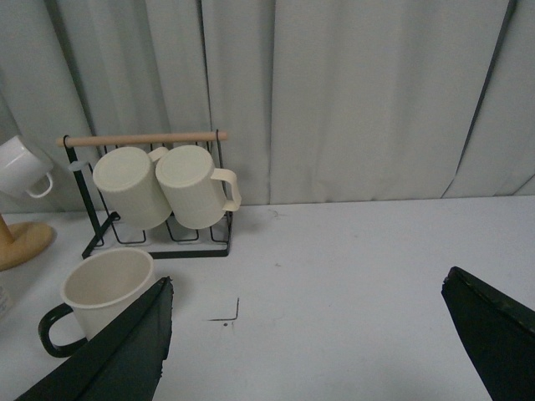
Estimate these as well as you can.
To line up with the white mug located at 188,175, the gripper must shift left.
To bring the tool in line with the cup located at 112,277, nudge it left.
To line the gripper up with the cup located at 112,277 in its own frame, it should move 7.9 inches left and 8.4 inches down.
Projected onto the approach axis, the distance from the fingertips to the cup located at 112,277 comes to 9.1 inches.
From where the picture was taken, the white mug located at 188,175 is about 16.6 inches away.
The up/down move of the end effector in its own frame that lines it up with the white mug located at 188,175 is 4.3 inches down.
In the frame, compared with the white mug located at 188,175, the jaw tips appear lower.
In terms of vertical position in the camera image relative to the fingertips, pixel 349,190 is further up.
